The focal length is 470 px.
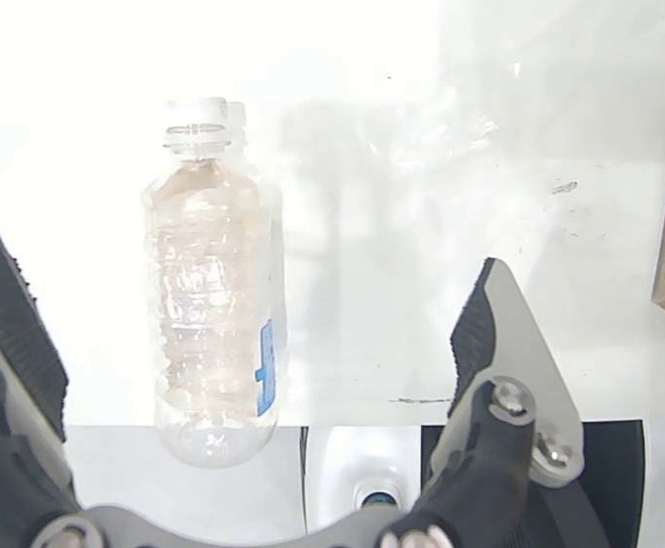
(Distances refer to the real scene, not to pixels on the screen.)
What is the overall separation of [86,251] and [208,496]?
0.98 metres

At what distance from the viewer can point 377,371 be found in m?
0.29

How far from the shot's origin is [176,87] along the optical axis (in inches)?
8.96

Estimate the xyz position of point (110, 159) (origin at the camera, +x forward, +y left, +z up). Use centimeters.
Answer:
(23.5, 12.0, 6.2)

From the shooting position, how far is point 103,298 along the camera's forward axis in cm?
26.0

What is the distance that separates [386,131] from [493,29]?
0.07m

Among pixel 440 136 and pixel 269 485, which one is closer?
pixel 440 136

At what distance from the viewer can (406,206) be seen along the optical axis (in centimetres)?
26.3

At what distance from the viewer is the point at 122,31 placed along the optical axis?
0.707 ft

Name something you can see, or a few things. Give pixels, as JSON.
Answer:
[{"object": "clear plastic bottle", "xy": [214, 295]}]

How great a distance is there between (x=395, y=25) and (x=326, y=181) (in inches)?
3.31

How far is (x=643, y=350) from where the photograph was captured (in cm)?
31.0

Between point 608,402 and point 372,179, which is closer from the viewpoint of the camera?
point 372,179

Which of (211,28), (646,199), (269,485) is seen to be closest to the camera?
(211,28)

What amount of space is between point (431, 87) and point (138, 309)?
20.3 centimetres

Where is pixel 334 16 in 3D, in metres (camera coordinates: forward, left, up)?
(0.227, -0.002, 0.128)

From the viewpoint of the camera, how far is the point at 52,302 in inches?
10.10

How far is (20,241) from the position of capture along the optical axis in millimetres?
242
